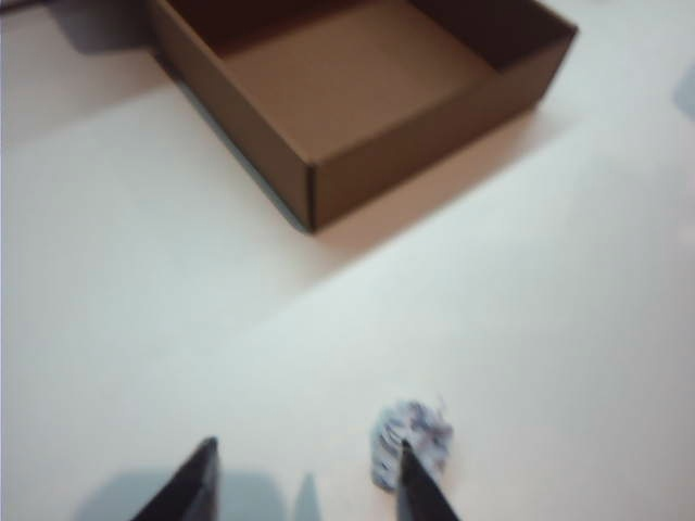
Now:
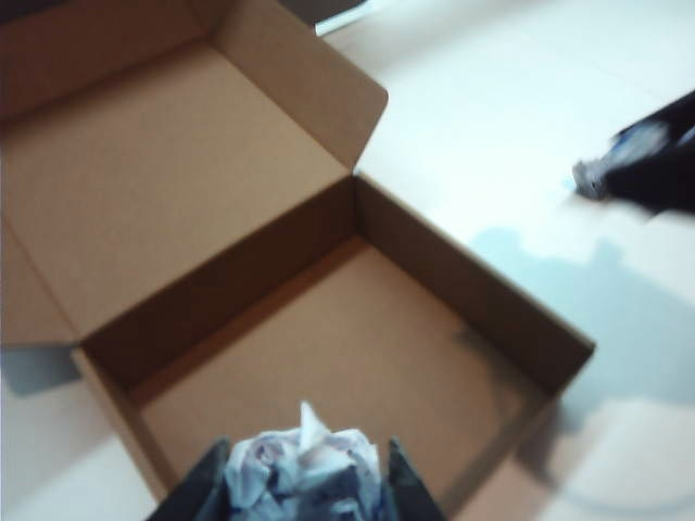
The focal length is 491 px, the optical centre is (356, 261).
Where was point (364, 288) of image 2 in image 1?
[382, 15]
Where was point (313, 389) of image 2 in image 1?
[334, 72]
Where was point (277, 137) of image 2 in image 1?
out of view
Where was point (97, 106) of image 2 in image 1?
out of view
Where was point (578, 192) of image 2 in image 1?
out of view
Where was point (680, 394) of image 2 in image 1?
[639, 113]
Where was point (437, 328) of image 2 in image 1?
[443, 48]
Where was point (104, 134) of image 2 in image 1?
out of view
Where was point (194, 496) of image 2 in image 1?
on the gripper
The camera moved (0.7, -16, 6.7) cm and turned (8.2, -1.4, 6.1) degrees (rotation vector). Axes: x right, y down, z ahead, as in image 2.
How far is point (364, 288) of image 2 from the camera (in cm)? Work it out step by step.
Same point in image 1: (382, 15)
Lens distortion: small
With the camera's turn undone = (382, 15) rotated by (-8.2, 1.4, -6.1) degrees = (371, 95)
Shift in y = 95 - 288 = -193 px
Pixels from centre = 95 - 261 = -166 px
Depth = (focal length * move down - pixels from centre * move ahead) / shift = (491 * (-16) - (-166) * 6.7) / (-193) = (-7856 - (-1112.2)) / (-193) = -6743.8 / (-193) = 34.9 cm
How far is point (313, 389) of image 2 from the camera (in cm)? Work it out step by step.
Same point in image 1: (334, 72)
Lens distortion: small
With the camera's turn undone = (334, 72) rotated by (-8.2, 1.4, -6.1) degrees = (331, 152)
Shift in y = 152 - 389 = -237 px
Pixels from centre = 152 - 261 = -109 px
Depth = (focal length * move down - pixels from centre * move ahead) / shift = (491 * (-16) - (-109) * 6.7) / (-237) = (-7856 - (-730.3)) / (-237) = -7125.7 / (-237) = 30.1 cm
